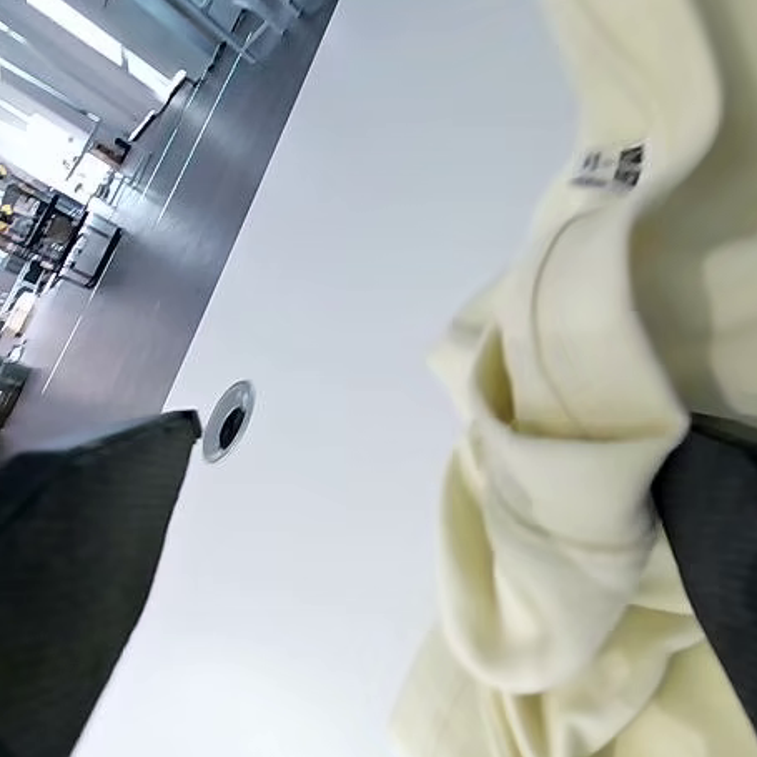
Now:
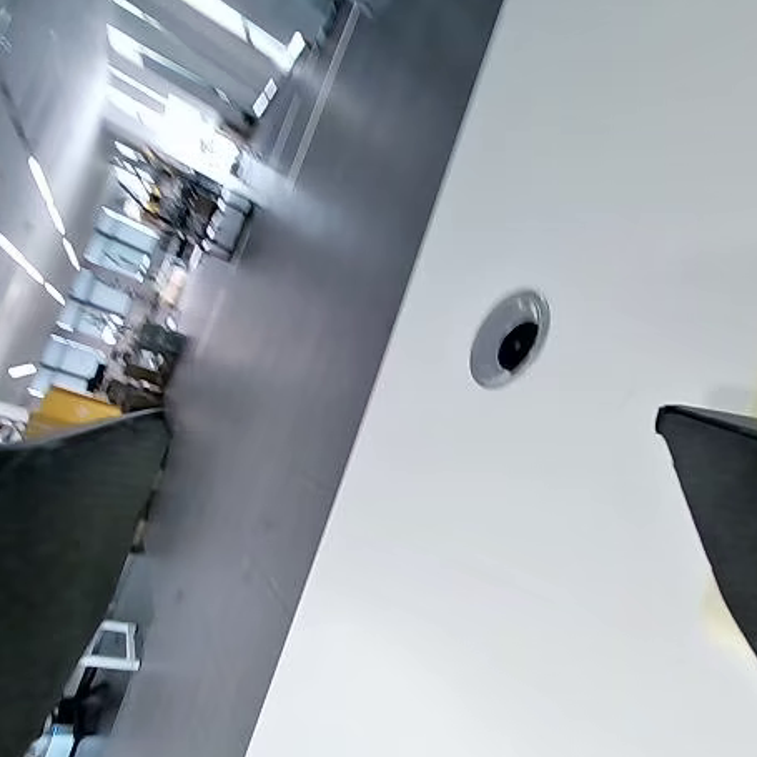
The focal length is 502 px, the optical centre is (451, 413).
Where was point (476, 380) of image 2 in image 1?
[204, 451]
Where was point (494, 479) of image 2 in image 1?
[191, 547]
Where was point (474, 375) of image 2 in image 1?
[204, 449]
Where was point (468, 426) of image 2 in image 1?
[189, 497]
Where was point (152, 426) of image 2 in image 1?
on the gripper
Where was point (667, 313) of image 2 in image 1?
[303, 416]
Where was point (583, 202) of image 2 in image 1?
[291, 311]
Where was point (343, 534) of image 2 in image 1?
hidden
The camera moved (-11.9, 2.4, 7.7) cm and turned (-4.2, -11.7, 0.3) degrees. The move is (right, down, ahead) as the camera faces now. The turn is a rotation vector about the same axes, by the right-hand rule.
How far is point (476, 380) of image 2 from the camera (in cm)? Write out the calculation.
In image 1: (204, 451)
Lens distortion: small
With the camera's turn undone = (204, 451) rotated by (4.2, 11.7, -0.3) degrees = (322, 414)
Parallax in x = 322 - 476 = -154 px
Pixels from centre = 322 - 451 = -129 px
Depth = (focal length * move right - pixels from centre * move ahead) / parallax = (502 * (-11.9) - (-129) * 7.7) / (-154) = (-5973.8 - (-993.3)) / (-154) = -4980.5 / (-154) = 32.3 cm
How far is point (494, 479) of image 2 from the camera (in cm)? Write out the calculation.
In image 1: (191, 547)
Lens distortion: small
With the camera's turn undone = (191, 547) rotated by (4.2, 11.7, -0.3) degrees = (314, 500)
Parallax in x = 314 - 494 = -180 px
Pixels from centre = 314 - 451 = -137 px
Depth = (focal length * move right - pixels from centre * move ahead) / parallax = (502 * (-11.9) - (-137) * 7.7) / (-180) = (-5973.8 - (-1054.9)) / (-180) = -4918.9 / (-180) = 27.3 cm
